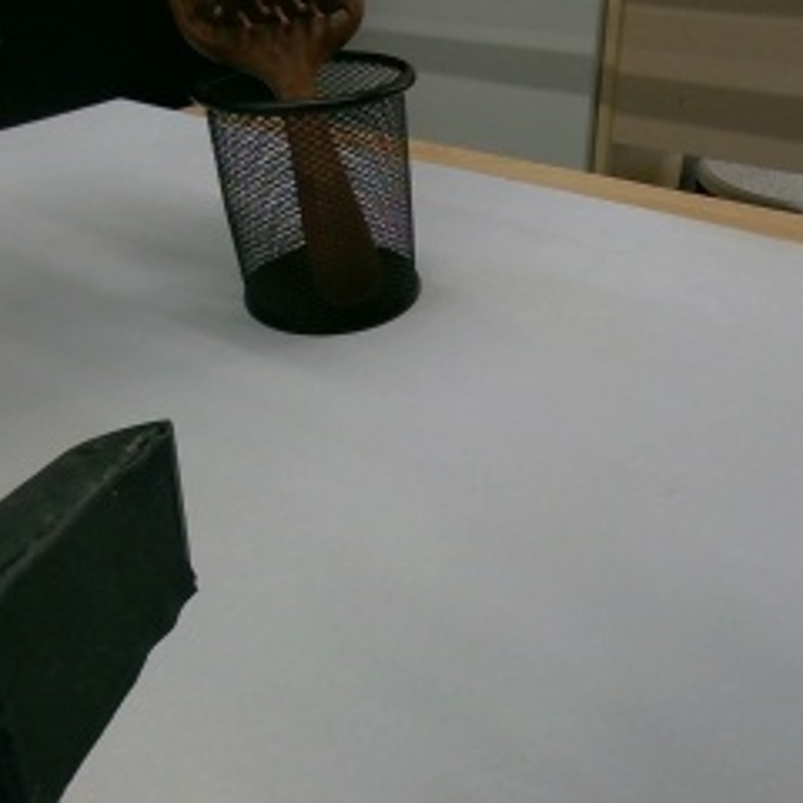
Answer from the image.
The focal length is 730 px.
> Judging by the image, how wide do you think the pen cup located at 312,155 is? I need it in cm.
7.6
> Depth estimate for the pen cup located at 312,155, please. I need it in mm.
276
